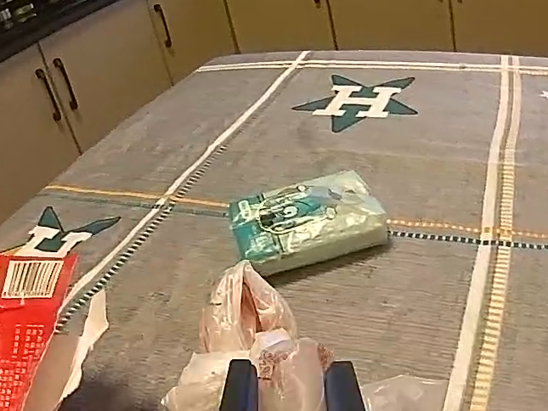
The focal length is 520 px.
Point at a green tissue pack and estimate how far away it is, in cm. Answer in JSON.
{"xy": [305, 217], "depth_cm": 26.1}
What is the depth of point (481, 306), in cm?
22.0
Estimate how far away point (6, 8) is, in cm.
103.3
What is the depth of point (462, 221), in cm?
27.0
